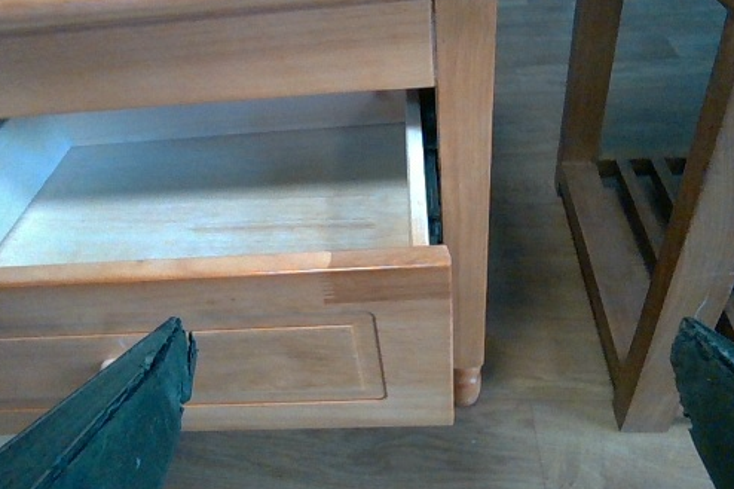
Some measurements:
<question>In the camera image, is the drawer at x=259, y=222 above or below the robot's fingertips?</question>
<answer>Above.</answer>
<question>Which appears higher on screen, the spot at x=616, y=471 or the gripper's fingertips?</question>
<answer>The gripper's fingertips.</answer>
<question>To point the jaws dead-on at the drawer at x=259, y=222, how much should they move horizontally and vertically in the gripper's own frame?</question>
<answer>Left: 98 mm and down: 181 mm.</answer>
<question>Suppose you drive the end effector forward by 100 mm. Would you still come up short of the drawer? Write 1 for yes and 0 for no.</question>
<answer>1</answer>
